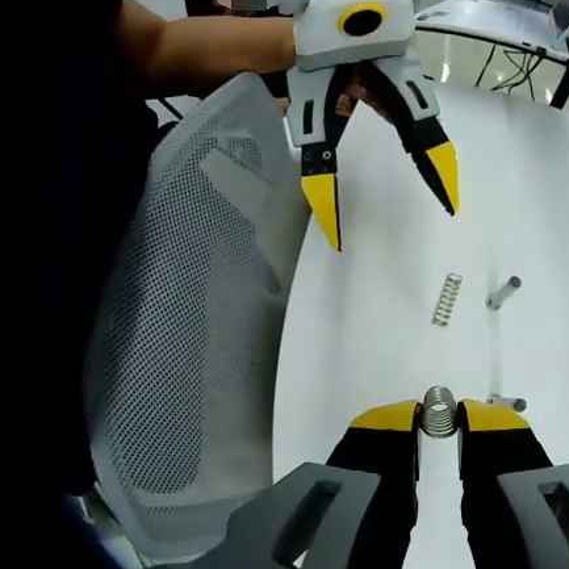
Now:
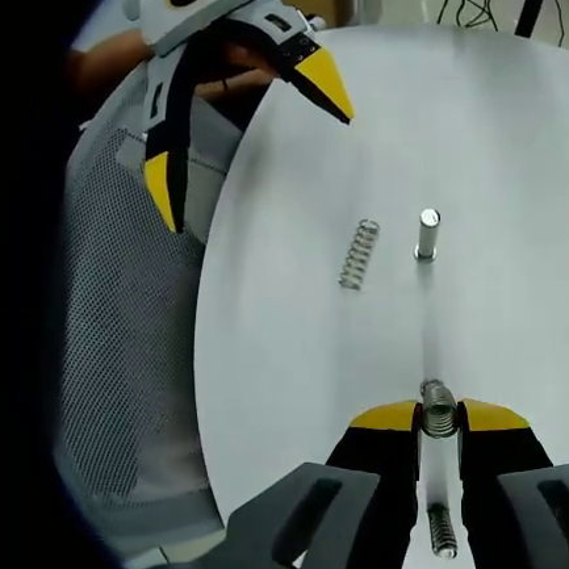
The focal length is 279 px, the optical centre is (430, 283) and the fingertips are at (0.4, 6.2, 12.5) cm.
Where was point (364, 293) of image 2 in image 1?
[449, 329]
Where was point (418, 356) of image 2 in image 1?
[487, 382]
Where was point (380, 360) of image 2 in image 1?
[459, 382]
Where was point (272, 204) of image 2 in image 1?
[366, 245]
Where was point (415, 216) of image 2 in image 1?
[488, 273]
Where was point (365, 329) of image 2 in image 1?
[450, 357]
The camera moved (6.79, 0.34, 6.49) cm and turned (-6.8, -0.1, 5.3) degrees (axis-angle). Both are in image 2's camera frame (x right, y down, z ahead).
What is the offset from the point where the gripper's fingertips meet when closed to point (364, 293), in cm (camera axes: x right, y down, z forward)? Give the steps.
In image 1: (449, 329)
Lens distortion: small
Without the rotation = (449, 329) rotated by (6.8, 0.1, -5.3) degrees = (452, 294)
Parallax in x = 452 - 364 = 88 px
Pixels from centre = 452 - 430 = 22 px
Depth = (focal length × move right - pixels from centre × move ahead) / parallax = (279 × 6.79 - 22 × 6.49) / 88 = (1894.41 - 142.78) / 88 = 1751.63 / 88 = 19.9 cm
Right of the camera = (x - centre x) × depth / focal length = (364 - 430) × 19.9 / 279 = -4.7 cm
Down from the camera = (y - centre y) × depth / focal length = (293 - 283) × 19.9 / 279 = 0.7 cm
From the fingertips = (right, down, depth) - fingertips = (-4.7, 0.7, 19.9) - (0.4, 6.2, 12.5) = (-5.1, -5.5, 7.4) cm
If I closed now, would that point be between the fingertips? no
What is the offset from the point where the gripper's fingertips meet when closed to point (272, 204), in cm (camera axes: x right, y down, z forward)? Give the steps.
In image 1: (366, 245)
Lens distortion: too large to triangulate
Depth by eye ≈ 20.9 cm
Right of the camera ≈ -13.7 cm
Down from the camera ≈ -6.9 cm
From the fingertips = (right, down, depth) - fingertips = (-13.7, -6.9, 20.9) - (0.4, 6.2, 12.5) = (-14.1, -13.1, 8.4) cm
If I closed now, would that point be between the fingertips? no
